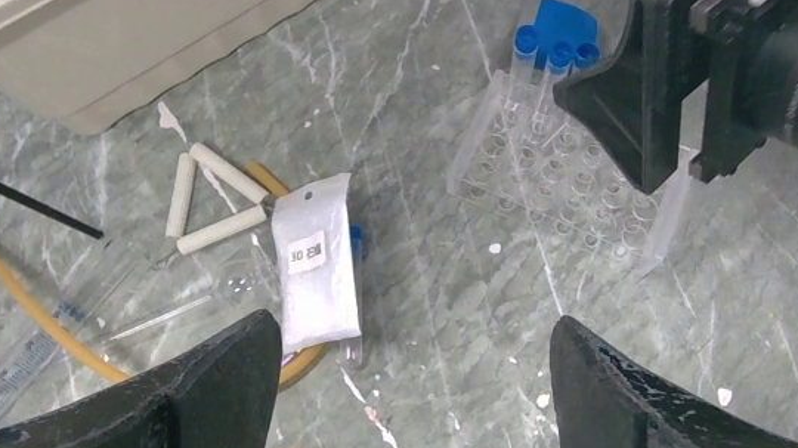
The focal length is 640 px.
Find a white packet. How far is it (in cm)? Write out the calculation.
Pixel: (309, 216)
Endpoints: (309, 185), (321, 342)
Size in pixels = √((321 − 309)² + (342 − 185)²) = 157 px
Actual size ≈ 9.4 cm
Distance = focal length × actual size ÷ size in pixels = 640 × 9.4 ÷ 157 = 38.3 cm
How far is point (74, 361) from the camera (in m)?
0.369
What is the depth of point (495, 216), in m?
0.400
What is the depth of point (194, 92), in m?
0.420
